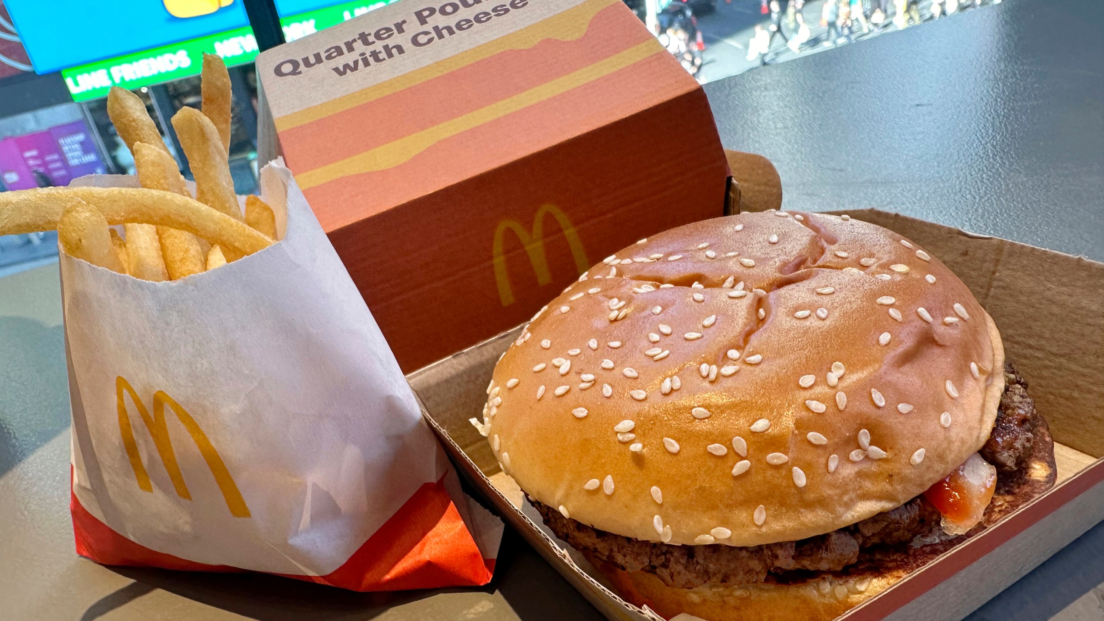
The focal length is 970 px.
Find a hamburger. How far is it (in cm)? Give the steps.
Pixel: (764, 415)
Edge pixels: (472, 419), (1042, 419)
Size in pixels = 1042 - 472 = 570 px
True size: about 10.9 cm
Depth = focal length * true size / size in pixels = 970 * 10.9 / 570 = 18.5 cm
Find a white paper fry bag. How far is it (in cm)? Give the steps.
Pixel: (256, 423)
Edge pixels: (64, 294), (488, 576)
Size in pixels = sqrt((488 - 64)^2 + (576 - 294)^2) = 509 px
True size: about 10.0 cm
Depth = focal length * true size / size in pixels = 970 * 10.0 / 509 = 19.1 cm
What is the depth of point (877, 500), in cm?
17.3
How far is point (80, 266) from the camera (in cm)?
17.4
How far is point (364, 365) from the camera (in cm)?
19.9
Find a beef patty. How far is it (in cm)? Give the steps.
Pixel: (849, 541)
Edge pixels: (584, 553), (1052, 465)
Size in pixels = sqrt((1052 - 584)^2 + (553 - 465)^2) = 476 px
True size: about 9.1 cm
Depth = focal length * true size / size in pixels = 970 * 9.1 / 476 = 18.5 cm
